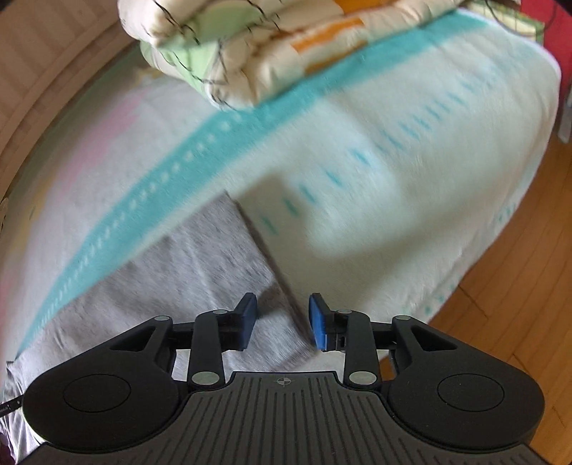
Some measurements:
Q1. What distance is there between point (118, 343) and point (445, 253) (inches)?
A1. 8.2 in

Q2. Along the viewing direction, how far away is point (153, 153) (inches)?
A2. 13.3 in

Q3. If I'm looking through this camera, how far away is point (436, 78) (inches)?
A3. 8.7 in

